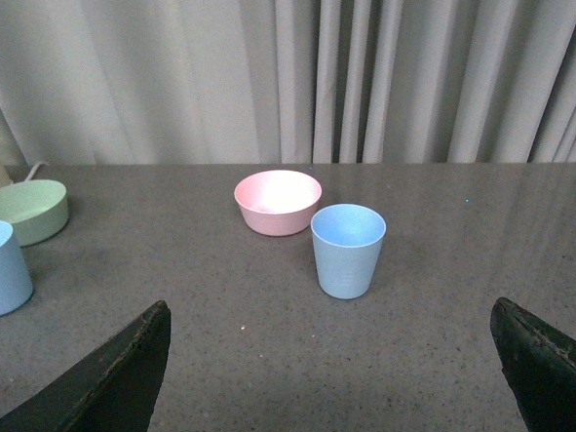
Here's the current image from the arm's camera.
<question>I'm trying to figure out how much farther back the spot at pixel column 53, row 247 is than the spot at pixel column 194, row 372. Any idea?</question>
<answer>0.170 m</answer>
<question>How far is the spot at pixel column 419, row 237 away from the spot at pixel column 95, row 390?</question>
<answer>0.494 m</answer>
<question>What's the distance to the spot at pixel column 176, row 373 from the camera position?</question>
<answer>0.348 m</answer>
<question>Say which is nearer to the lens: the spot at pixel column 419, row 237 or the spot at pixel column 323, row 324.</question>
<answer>the spot at pixel column 323, row 324</answer>
